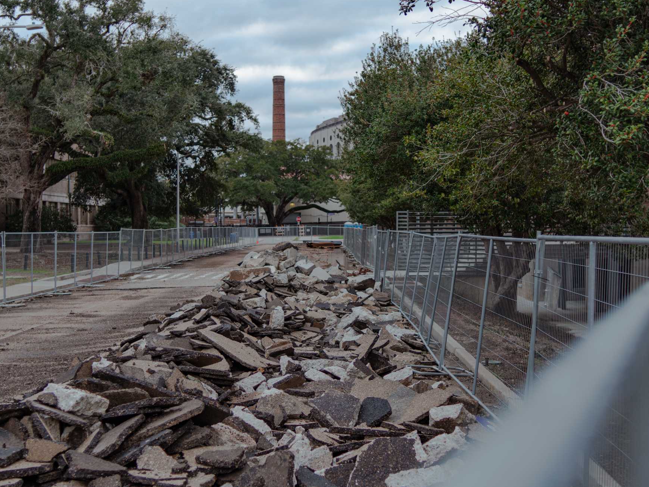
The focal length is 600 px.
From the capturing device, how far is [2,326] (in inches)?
502

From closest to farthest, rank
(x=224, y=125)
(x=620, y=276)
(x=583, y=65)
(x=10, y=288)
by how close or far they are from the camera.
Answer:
(x=620, y=276)
(x=583, y=65)
(x=10, y=288)
(x=224, y=125)

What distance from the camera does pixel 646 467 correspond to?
200 cm

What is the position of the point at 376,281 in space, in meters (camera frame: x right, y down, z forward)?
(1.54, 1.14, 18.04)

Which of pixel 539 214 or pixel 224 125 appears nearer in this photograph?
pixel 539 214

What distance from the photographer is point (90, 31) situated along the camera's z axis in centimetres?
2923

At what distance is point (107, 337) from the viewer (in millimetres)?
11084

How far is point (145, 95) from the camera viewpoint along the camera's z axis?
1310 inches

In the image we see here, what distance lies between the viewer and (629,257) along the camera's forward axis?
3.73 m

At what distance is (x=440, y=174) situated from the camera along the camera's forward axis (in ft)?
55.1

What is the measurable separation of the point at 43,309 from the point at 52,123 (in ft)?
66.9

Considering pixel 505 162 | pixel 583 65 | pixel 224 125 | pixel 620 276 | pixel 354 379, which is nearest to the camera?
pixel 620 276

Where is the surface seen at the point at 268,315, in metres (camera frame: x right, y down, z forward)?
(-1.07, 1.36, 11.37)

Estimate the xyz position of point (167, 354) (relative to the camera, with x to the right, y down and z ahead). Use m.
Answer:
(-1.99, 1.41, 7.55)

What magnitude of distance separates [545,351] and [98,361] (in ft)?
15.2

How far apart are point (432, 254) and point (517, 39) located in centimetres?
412

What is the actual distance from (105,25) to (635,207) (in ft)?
92.0

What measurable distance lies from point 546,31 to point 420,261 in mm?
4362

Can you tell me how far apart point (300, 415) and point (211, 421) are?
0.97 metres

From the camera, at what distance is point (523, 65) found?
37.2 feet

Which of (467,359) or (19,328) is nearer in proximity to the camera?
(467,359)

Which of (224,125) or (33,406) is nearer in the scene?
(33,406)

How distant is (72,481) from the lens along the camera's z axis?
4.43 m
